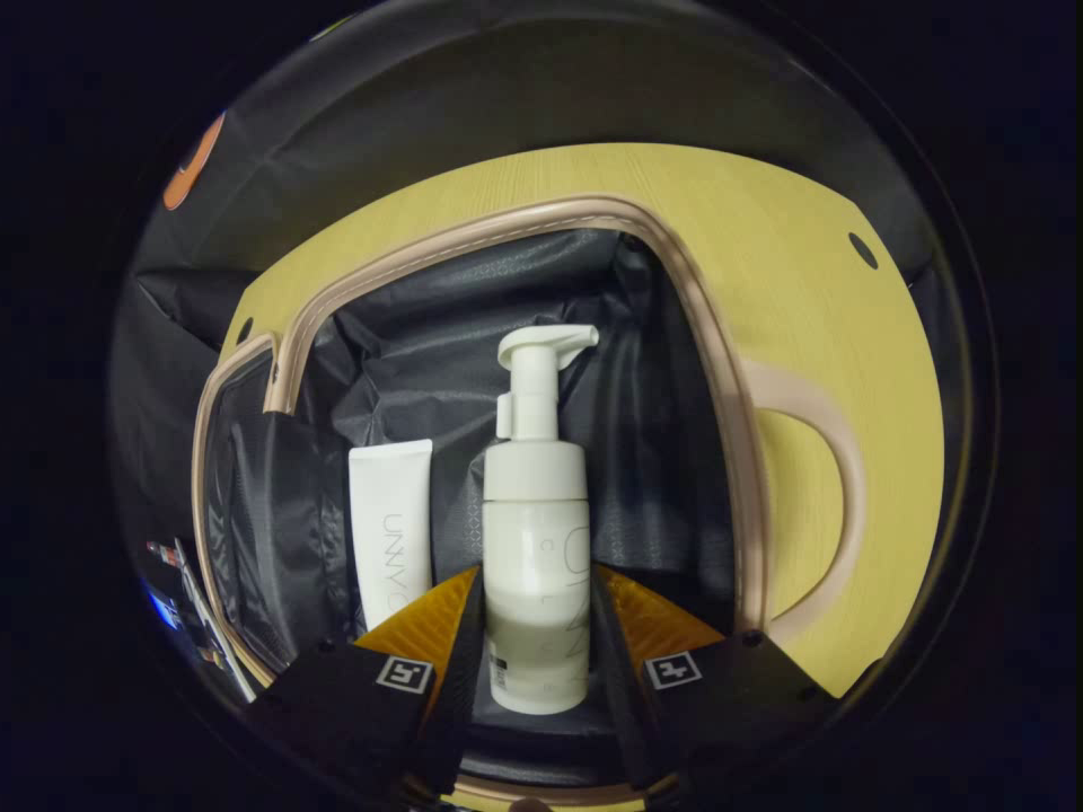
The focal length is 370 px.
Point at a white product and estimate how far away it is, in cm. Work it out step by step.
Position in the image: (537, 509)
Opposite edges: (483, 517), (588, 520)
Size in pixels = sqrt((588 - 483)**2 + (520 - 517)**2) = 105 px
Real size ~ 3.7 cm
Depth = focal length * real size / size in pixels = 370 * 3.7 / 105 = 13.0 cm
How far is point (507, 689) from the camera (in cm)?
11.4
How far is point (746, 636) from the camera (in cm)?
7.2
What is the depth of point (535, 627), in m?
0.11
